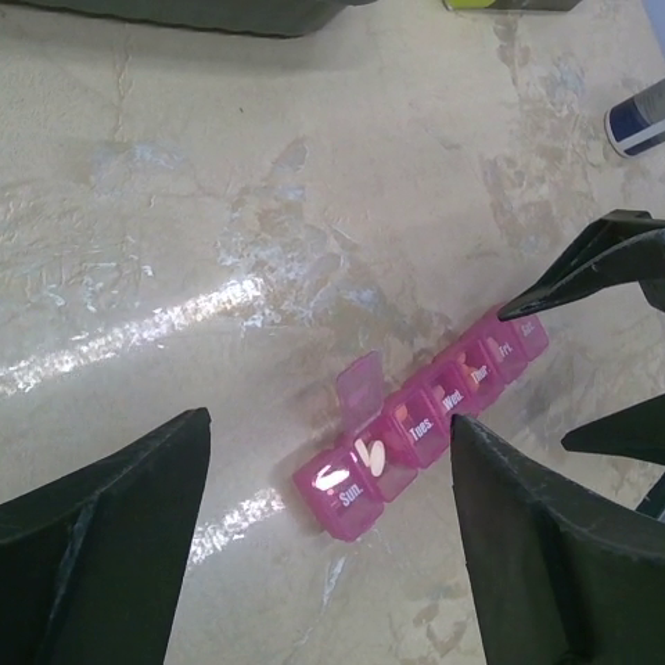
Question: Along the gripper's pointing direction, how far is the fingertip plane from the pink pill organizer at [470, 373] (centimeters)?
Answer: approximately 11.5 cm

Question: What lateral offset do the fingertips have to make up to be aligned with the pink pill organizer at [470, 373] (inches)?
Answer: right: 3.0 in

